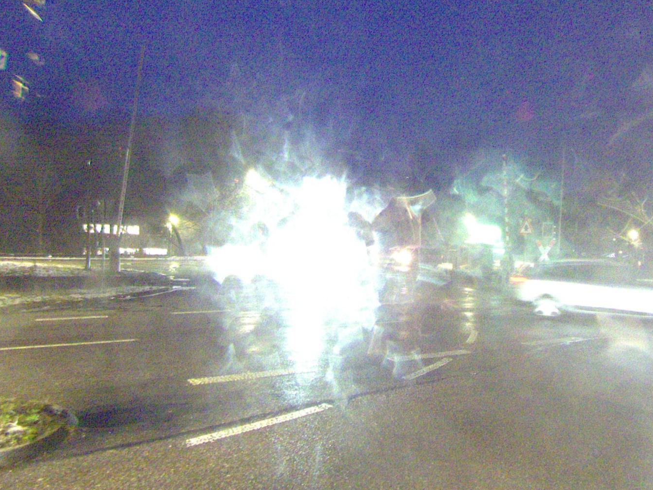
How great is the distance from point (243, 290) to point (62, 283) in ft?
22.7

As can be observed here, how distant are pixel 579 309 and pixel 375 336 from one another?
6227mm

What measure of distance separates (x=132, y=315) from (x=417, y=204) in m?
62.1

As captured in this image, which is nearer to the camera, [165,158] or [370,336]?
[370,336]

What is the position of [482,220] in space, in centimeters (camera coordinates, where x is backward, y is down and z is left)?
(-2219, -106, -710)

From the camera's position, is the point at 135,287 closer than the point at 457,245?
Yes

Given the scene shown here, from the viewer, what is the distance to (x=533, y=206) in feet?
68.7

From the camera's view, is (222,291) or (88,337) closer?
(88,337)

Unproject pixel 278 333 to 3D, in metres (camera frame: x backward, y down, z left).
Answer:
(-8.93, 1.59, 0.91)

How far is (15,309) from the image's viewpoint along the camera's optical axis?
11517mm

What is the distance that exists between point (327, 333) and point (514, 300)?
20.3ft

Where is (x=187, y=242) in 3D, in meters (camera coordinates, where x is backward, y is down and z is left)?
(-63.13, -0.26, 18.45)

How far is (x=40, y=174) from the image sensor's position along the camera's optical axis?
4321 centimetres

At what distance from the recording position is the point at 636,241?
3101 cm

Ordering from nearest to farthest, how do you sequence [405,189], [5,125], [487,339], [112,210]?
[487,339]
[112,210]
[5,125]
[405,189]

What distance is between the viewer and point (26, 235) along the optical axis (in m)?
44.9

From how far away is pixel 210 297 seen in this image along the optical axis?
1420cm

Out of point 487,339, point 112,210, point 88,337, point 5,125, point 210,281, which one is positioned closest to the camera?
point 88,337

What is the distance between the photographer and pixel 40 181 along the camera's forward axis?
4314 cm

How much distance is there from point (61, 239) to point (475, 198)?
3991 cm

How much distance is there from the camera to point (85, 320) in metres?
9.75

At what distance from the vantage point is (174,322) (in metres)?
9.95

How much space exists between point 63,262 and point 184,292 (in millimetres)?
13576
